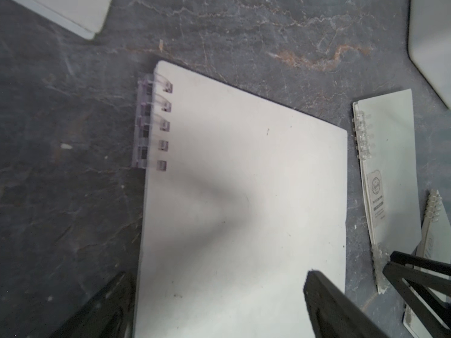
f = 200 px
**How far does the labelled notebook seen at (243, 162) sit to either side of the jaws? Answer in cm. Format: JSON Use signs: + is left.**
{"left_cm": -1.9}

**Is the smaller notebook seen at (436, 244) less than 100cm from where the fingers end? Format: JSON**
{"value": true}

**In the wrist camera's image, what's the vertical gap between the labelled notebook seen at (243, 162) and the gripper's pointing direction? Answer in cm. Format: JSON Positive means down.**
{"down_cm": -3.2}

